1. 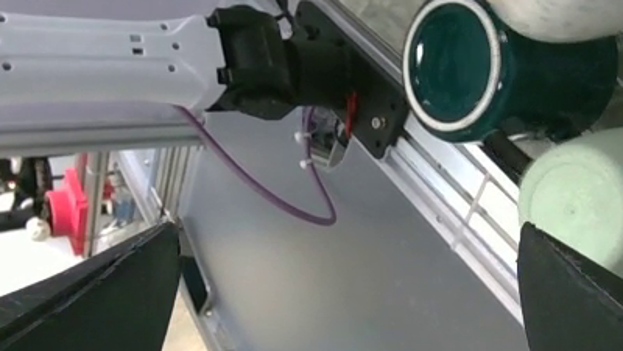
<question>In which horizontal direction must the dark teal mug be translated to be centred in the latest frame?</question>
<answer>Left</answer>
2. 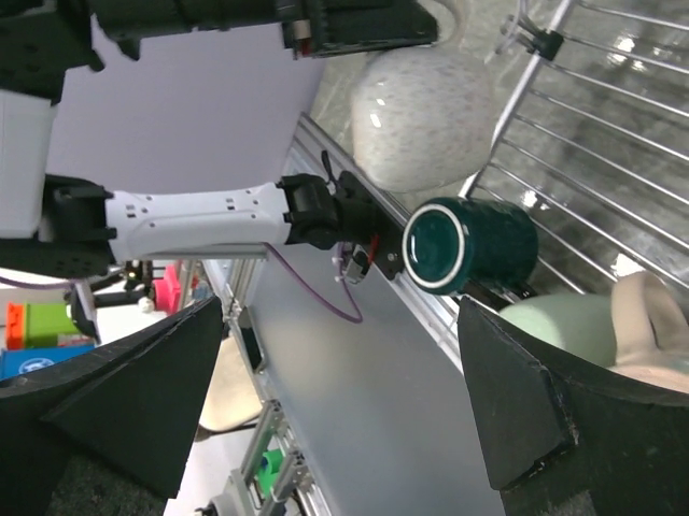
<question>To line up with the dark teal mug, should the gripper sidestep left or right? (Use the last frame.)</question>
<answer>Right</answer>
